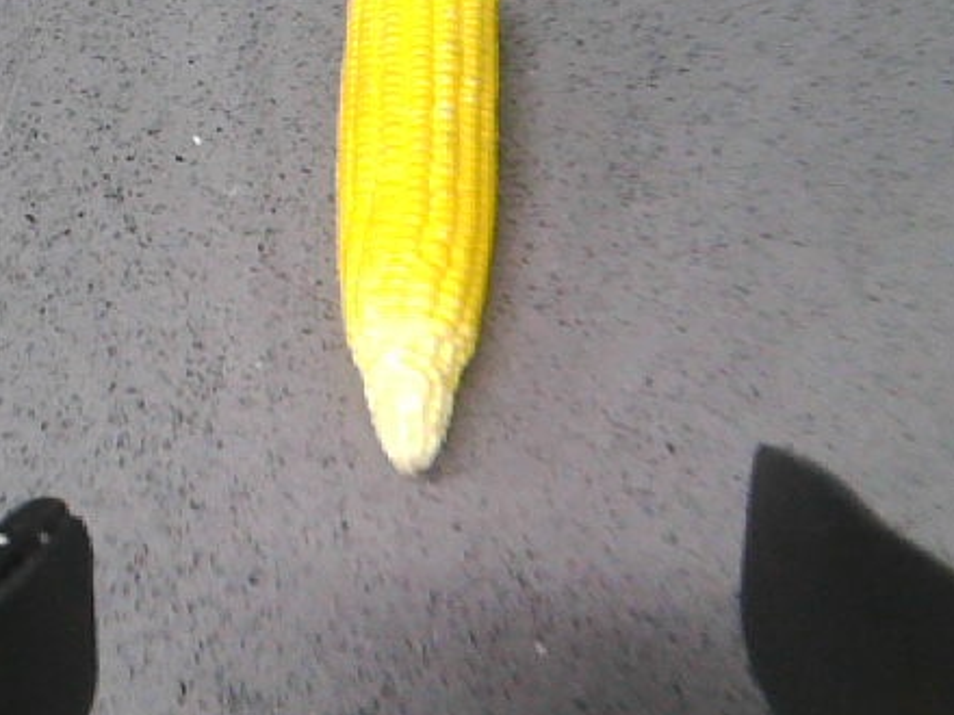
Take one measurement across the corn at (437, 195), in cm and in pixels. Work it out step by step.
Physical size ≈ 4.5 cm
Endpoints: (338, 194), (494, 197)
Apparent size = √((494 - 338)² + (197 - 194)²) = 156 px
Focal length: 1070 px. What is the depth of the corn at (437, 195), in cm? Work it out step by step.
Distance from the camera = focal length · physical size / apparent size = 1070 · 4.5 / 156 = 30.9 cm
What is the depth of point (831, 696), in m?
0.098
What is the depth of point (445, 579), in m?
0.281
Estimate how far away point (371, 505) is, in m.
0.290
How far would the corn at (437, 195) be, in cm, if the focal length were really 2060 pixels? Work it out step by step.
Distance from the camera = focal length · physical size / apparent size = 2060 · 4.5 / 156 = 59.4 cm
